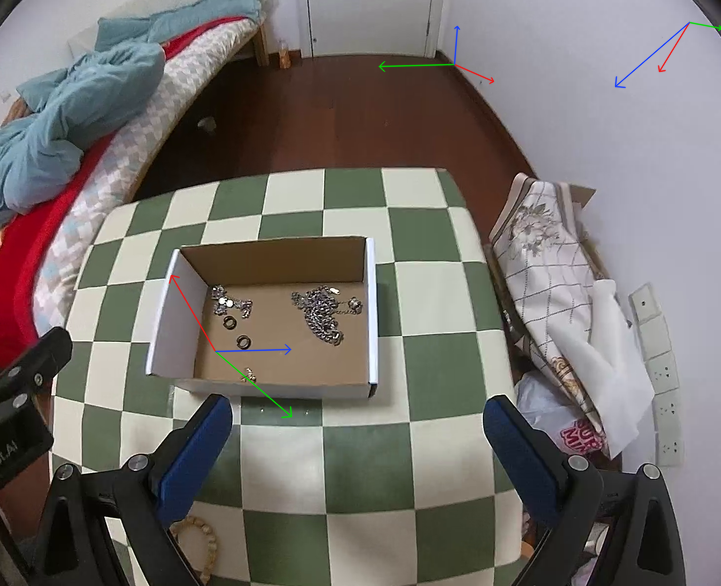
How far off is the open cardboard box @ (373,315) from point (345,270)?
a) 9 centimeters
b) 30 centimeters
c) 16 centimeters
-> a
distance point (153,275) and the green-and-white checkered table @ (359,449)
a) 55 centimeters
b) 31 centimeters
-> b
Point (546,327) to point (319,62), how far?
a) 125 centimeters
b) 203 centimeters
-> b
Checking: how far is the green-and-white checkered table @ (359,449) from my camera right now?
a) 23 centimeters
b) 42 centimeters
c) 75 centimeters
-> a
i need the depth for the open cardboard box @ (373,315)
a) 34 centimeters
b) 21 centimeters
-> b
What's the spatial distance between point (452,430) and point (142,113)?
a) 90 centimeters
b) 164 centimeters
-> a
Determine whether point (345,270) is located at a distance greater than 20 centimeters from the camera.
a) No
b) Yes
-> b
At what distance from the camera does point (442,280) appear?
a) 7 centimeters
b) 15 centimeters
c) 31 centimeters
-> c
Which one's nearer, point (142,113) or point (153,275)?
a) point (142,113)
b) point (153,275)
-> b
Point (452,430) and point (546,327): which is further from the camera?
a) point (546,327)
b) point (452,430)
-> a
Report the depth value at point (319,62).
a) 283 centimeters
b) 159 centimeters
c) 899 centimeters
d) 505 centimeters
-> b
